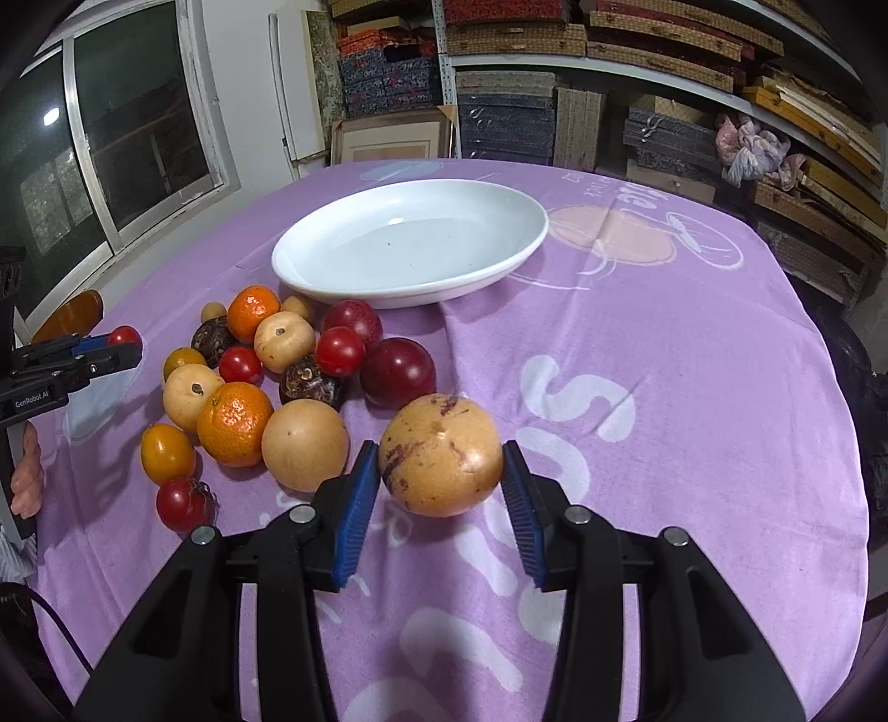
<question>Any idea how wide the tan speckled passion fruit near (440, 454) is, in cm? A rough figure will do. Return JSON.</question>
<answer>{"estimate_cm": 4}</answer>
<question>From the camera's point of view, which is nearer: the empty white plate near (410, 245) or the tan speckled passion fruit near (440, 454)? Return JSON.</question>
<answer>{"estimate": "tan speckled passion fruit"}</answer>
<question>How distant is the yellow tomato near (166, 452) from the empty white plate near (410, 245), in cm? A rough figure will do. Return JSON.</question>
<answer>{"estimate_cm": 27}</answer>
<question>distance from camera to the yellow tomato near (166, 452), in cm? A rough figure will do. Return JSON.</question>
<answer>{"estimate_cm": 14}</answer>
